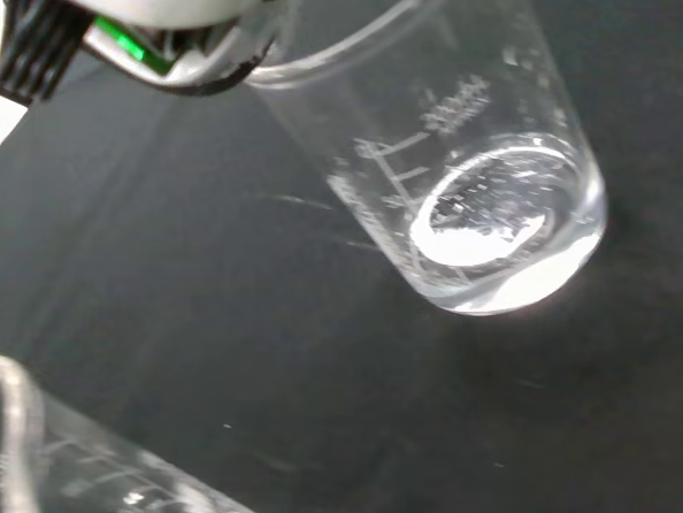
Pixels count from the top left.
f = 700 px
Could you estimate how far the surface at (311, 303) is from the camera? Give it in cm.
I'd estimate 25.5 cm.
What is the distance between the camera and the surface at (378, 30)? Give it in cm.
Somewhere near 14.6 cm.
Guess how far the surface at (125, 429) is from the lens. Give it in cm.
About 26.9 cm from the camera.
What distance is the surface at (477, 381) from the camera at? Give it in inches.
Somewhere near 7.6 in.
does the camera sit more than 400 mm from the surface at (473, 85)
No.
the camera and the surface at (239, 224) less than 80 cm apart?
Yes.
